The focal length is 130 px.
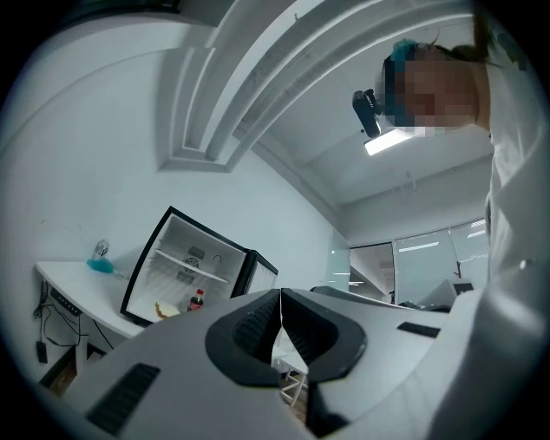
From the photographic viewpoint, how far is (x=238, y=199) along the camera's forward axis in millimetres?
1254

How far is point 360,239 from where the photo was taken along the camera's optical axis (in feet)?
7.902

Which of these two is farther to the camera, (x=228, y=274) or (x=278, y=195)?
(x=278, y=195)

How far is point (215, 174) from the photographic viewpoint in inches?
45.77

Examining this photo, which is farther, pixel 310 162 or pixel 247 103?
pixel 310 162

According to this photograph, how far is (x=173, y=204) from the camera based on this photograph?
2.813 feet

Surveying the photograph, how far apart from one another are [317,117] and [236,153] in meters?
1.406

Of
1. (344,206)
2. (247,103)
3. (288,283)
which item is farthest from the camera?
(344,206)

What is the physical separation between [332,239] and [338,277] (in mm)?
687

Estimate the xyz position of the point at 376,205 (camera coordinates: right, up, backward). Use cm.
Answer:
(221.9, 32.6, -243.7)

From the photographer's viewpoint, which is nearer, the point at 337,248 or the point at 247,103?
the point at 247,103

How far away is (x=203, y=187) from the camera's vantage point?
1.052 meters

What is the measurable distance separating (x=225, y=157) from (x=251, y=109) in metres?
1.165

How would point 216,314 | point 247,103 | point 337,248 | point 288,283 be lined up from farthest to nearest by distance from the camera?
1. point 337,248
2. point 288,283
3. point 247,103
4. point 216,314

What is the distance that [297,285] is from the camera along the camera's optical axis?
4.628 feet

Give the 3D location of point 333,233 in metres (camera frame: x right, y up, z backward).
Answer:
(1.084, -0.258, -2.286)

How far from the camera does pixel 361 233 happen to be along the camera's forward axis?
2445 mm

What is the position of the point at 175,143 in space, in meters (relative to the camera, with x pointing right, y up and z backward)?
(-0.838, 0.645, -0.852)

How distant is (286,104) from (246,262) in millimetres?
924

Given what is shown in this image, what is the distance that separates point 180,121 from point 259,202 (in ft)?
3.398

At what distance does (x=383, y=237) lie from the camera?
2.081m

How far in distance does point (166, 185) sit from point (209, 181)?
37.6 cm

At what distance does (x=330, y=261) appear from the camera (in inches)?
78.40
